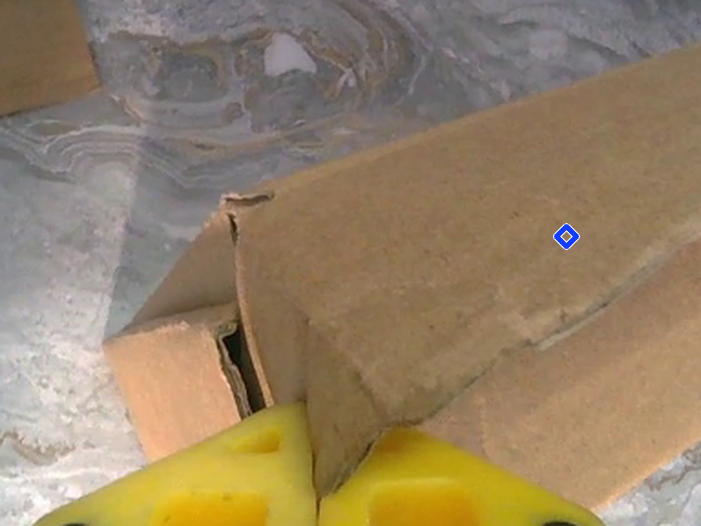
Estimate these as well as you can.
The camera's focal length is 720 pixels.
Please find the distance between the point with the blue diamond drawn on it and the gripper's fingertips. The point with the blue diamond drawn on it sits 4.5 cm from the gripper's fingertips.
